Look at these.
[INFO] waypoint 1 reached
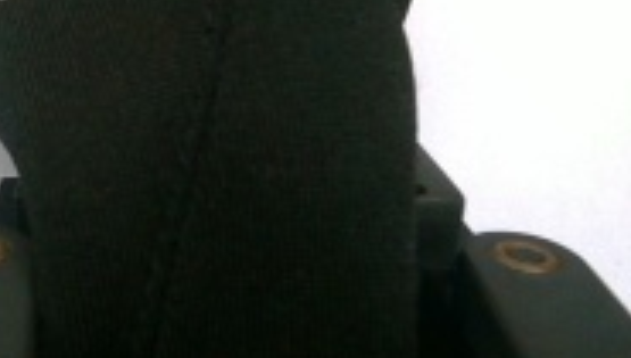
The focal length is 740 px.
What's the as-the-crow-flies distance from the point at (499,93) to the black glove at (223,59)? Close to 11.8 centimetres.
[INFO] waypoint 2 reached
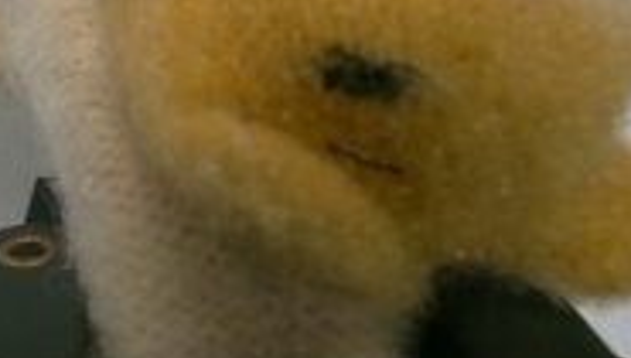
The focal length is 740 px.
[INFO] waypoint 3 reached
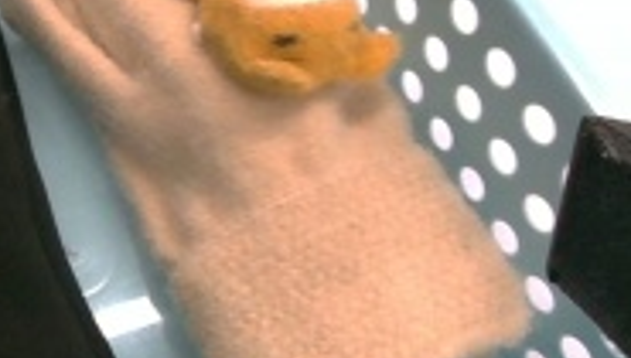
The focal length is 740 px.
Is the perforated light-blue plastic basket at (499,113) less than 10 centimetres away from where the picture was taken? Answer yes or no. No.
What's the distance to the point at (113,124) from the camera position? It's roughly 19.2 centimetres from the lens.
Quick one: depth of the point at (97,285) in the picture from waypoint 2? Around 7.1 centimetres.
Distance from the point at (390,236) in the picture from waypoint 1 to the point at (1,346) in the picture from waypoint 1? Estimated: 3.9 centimetres.
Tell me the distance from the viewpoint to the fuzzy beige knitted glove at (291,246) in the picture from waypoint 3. The fuzzy beige knitted glove at (291,246) in the picture from waypoint 3 sits about 17.2 centimetres away.
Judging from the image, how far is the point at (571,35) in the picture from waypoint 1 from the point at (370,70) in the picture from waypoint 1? It comes to 12.4 centimetres.
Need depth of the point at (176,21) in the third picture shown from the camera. The depth is 18.7 centimetres.
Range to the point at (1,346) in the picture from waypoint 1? It's roughly 6.1 centimetres from the lens.
